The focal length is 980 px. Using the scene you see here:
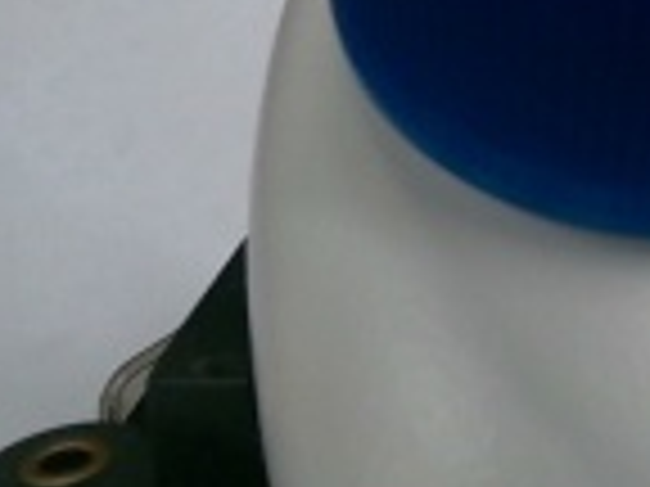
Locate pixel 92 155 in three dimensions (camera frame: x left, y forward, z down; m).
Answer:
(0.075, 0.345, -0.029)

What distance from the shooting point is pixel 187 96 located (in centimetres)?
35.5

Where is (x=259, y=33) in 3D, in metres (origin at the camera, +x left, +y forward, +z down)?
(0.022, 0.370, -0.077)

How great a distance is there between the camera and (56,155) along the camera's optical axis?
34.8cm

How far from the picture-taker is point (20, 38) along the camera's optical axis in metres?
0.387

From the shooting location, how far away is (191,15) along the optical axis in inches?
14.99

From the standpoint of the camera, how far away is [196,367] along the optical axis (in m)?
0.082

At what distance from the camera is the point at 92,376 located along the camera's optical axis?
0.968 ft

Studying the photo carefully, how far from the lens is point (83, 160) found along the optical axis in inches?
13.58

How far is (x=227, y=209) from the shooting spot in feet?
1.059

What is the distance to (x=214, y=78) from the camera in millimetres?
359
